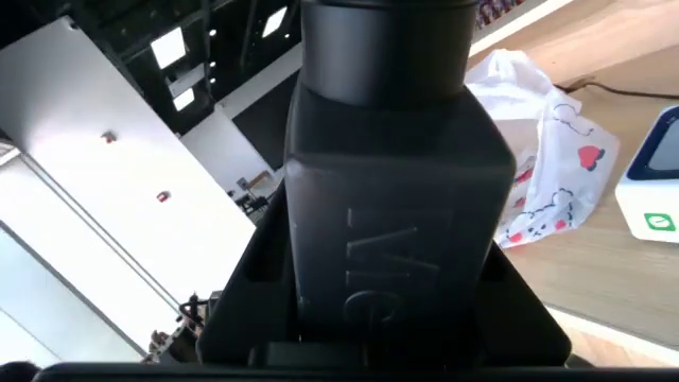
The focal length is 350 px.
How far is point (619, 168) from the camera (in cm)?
39.2
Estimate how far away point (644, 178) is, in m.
0.275
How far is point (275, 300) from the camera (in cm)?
7.6
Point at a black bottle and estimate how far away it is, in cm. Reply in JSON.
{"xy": [399, 159], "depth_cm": 5.4}
